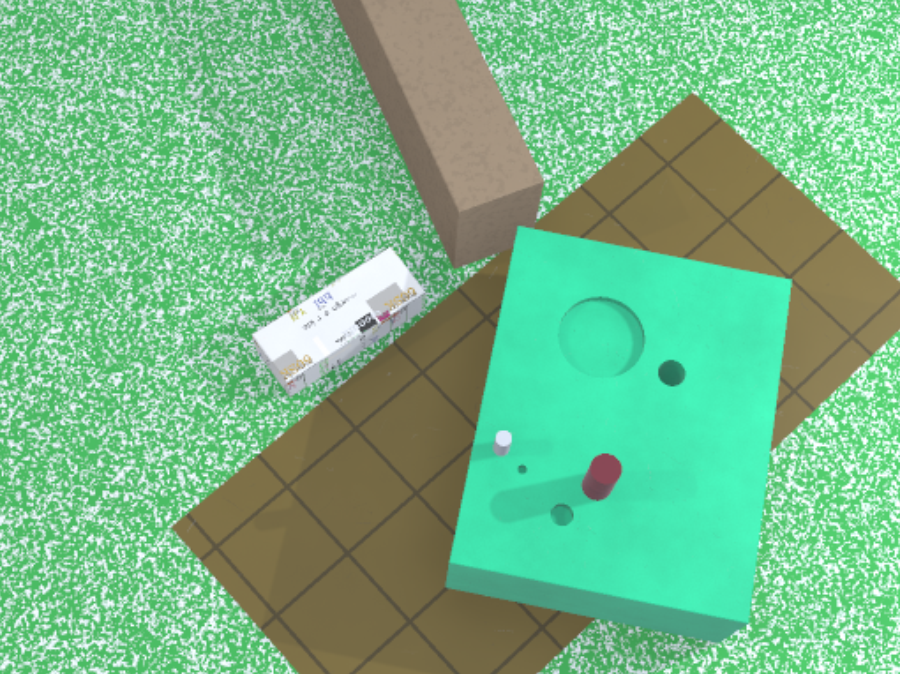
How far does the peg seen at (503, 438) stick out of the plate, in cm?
2.0 cm.
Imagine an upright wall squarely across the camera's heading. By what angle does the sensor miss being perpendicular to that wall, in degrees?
22 deg.
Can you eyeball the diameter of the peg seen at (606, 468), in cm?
1.7 cm.
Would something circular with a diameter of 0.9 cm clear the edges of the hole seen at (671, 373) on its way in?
Yep.
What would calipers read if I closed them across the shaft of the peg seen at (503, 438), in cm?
0.9 cm.
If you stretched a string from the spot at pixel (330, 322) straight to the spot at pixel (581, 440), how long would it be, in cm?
18.0 cm.
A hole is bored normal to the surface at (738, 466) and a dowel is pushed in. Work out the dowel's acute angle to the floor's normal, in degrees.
0 deg.
